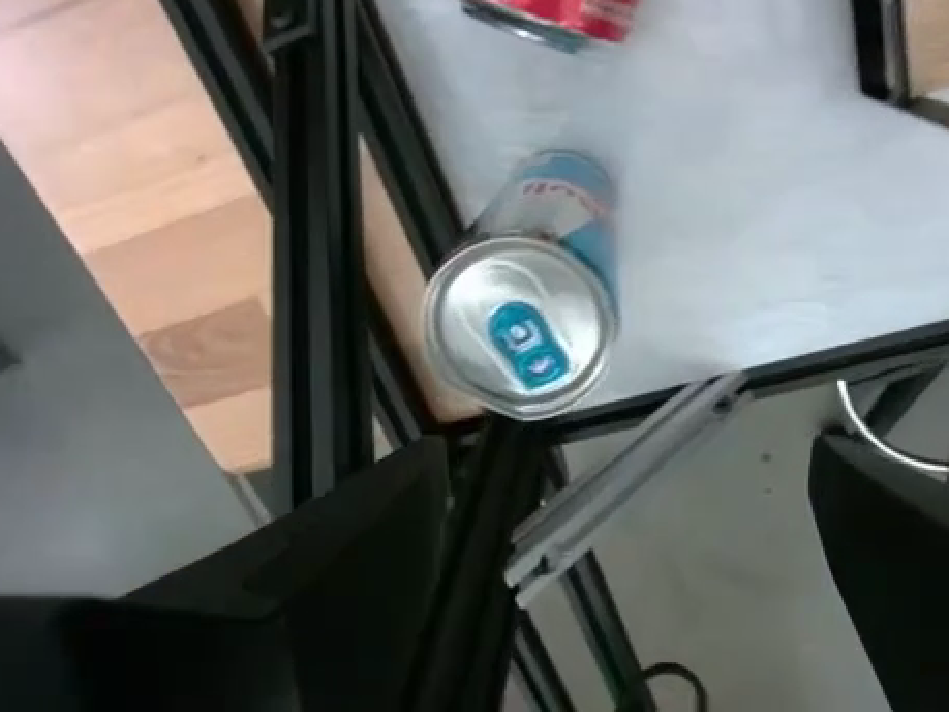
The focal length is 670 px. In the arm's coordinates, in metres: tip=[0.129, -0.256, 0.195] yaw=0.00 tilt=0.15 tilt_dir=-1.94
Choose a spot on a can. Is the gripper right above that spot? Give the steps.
Can: at (563, 7)
Where the gripper would land: (615, 242)
Offset right in the image ≈ -0.018 m
Offset up in the image ≈ 0.064 m
Image right, in the arm's axes = (cos(yaw), sin(yaw)) = (cos(0.00), sin(0.00)) = (1.000, 0.000)
Image up, in the arm's axes = (-sin(yaw), cos(yaw)) = (0.000, 1.000)
Move = offset right × image right + offset up × image up = -0.018 × (1.000, 0.000) + 0.064 × (0.000, 1.000) = (-0.018, 0.064) m
New position = tip + move = (0.129, -0.256) + (-0.018, 0.064) = (0.111, -0.192) m
Distance to move = √((-0.018)² + 0.064²) = 0.066 m
Lined up (within 0.02 m)? 0.066 ≥ 0.02, so no
